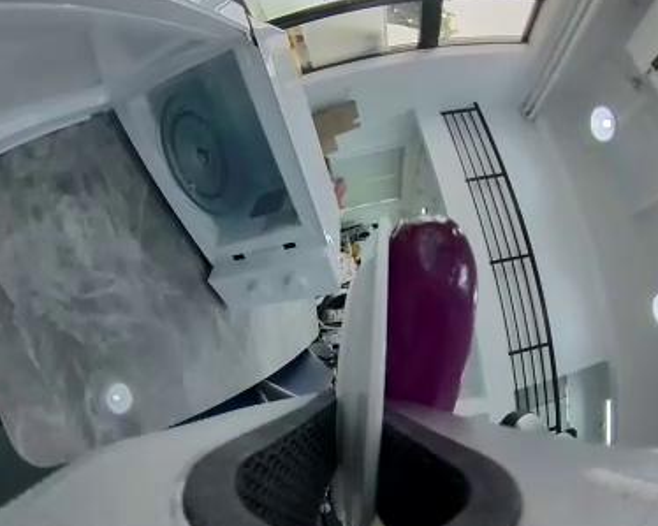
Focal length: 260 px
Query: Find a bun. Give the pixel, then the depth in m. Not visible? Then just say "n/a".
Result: n/a
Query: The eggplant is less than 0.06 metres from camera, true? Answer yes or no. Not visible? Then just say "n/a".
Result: No.
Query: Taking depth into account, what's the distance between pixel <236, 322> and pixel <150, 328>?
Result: 0.23 metres.
